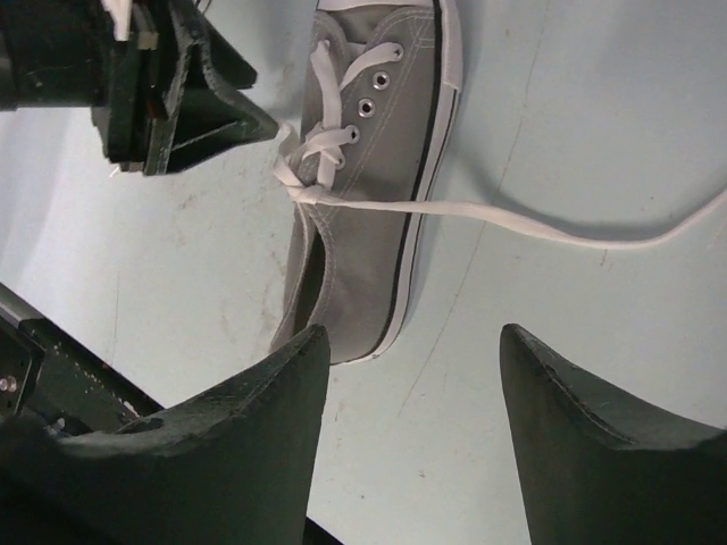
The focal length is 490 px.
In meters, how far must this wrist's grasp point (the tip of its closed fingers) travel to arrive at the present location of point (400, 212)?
0.127

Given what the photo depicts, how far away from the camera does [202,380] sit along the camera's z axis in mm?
372

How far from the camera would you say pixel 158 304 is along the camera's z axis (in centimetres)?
39.3

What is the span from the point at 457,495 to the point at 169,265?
0.266m

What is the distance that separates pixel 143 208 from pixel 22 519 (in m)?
0.394

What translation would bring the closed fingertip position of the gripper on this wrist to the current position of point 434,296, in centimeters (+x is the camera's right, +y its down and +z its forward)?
(2.8, -0.3, 14.2)

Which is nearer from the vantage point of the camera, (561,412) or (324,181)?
(561,412)

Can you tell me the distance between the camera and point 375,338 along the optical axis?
0.901 ft

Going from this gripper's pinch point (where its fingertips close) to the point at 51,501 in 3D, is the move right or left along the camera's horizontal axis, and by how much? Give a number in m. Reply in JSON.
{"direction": "left", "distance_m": 0.042}

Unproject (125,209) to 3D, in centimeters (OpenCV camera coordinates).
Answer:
(-18.9, -5.1, 41.1)

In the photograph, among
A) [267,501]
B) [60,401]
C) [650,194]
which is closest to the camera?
[267,501]

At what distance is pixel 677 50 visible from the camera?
23.2cm

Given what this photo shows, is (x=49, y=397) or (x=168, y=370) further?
(x=49, y=397)

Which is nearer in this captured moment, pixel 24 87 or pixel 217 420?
pixel 217 420

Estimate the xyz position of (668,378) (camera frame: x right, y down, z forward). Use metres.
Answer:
(0.155, 0.054, 0.232)

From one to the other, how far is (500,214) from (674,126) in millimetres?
98

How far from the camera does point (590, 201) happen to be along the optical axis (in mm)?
251

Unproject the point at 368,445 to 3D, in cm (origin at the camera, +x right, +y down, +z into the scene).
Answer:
(0.4, 10.9, 30.9)

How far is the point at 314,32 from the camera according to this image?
11.04 inches

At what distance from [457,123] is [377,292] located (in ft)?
0.366

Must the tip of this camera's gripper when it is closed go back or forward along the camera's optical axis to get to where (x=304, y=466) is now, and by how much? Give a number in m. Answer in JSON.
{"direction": "back", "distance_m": 0.030}

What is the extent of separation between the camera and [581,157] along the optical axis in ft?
0.830

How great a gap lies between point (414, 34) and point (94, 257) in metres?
0.322

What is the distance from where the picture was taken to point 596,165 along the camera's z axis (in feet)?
0.817

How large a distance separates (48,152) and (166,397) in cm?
24.7

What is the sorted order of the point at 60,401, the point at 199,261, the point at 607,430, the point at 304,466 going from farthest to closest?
the point at 60,401, the point at 199,261, the point at 304,466, the point at 607,430

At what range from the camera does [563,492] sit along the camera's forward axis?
0.263ft
